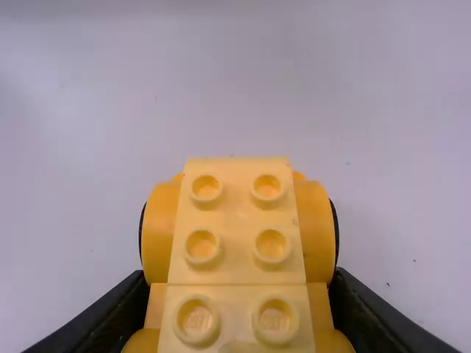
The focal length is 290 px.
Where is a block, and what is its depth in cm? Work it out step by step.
Position in the image: (236, 235)
Edge pixels: (175, 221), (298, 221)
Apparent span = 298 - 175 = 123 px
Physical span ≈ 3.0 cm
Depth = focal length * physical span / apparent span = 290 * 3.0 / 123 = 7.1 cm
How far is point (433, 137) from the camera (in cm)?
14.1
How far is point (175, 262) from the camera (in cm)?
6.6
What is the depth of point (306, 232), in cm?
7.8
